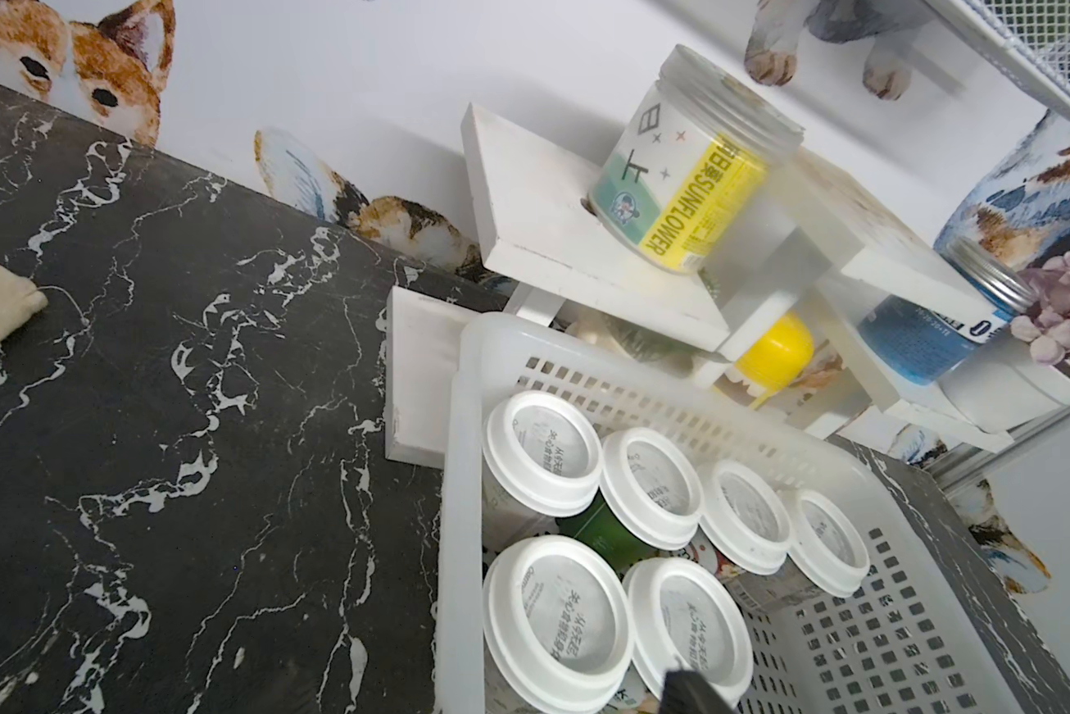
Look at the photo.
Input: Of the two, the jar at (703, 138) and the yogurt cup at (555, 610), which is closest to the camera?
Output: yogurt cup
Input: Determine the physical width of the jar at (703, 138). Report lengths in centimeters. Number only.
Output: 7.6
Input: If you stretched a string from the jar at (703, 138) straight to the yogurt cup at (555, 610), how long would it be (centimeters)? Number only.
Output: 22.6
